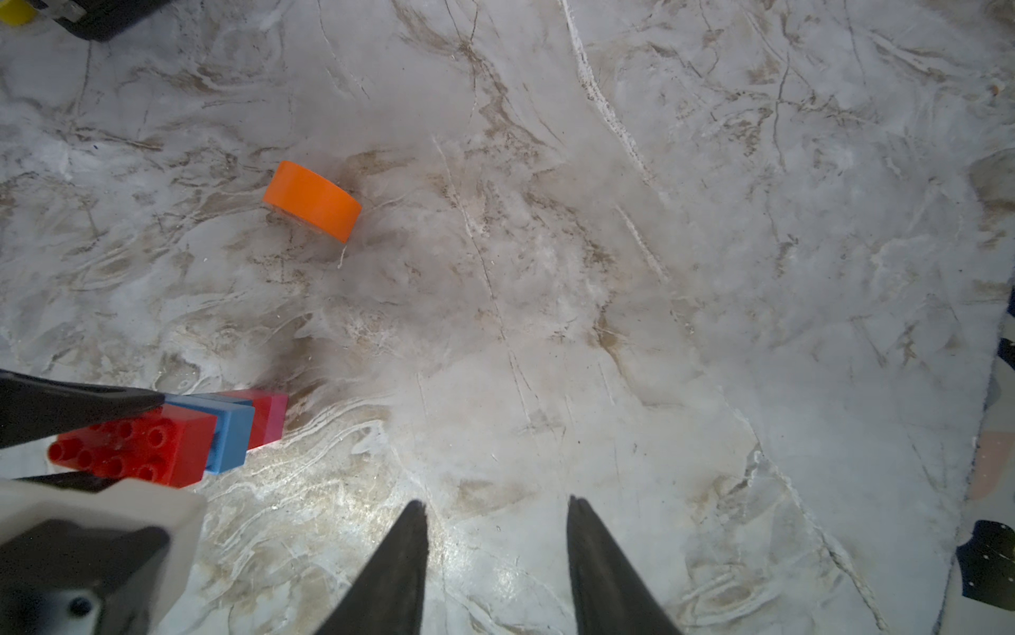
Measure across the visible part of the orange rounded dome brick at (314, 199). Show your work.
Physical span ~ 3.2 cm
Edges: (304, 220), (325, 179)
Span in the image = sqrt((325 - 304)**2 + (220 - 179)**2) = 46 px
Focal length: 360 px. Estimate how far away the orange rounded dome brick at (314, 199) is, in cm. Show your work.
Depth = focal length * physical span / span in the image = 360 * 3.2 / 46 = 25.0 cm
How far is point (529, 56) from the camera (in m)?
0.30
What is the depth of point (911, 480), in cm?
25.6
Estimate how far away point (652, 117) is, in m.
0.29
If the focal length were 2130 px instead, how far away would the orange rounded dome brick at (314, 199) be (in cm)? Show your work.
Depth = focal length * physical span / span in the image = 2130 * 3.2 / 46 = 148.2 cm
